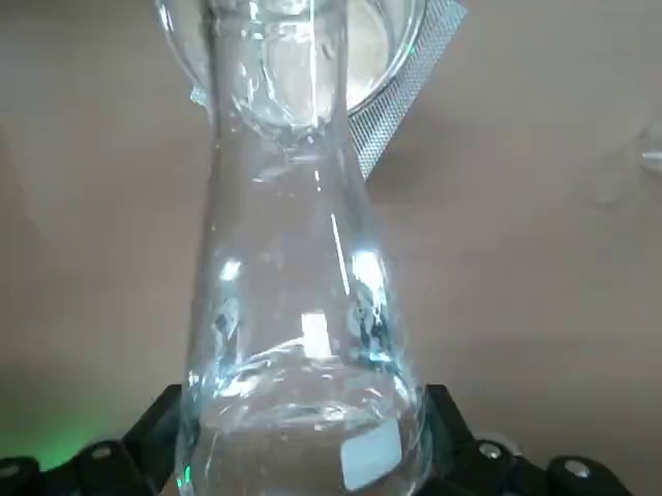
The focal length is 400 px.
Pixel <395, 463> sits 138 mm from the camera.
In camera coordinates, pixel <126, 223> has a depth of 420 mm.
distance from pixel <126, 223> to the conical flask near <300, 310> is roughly 263 mm
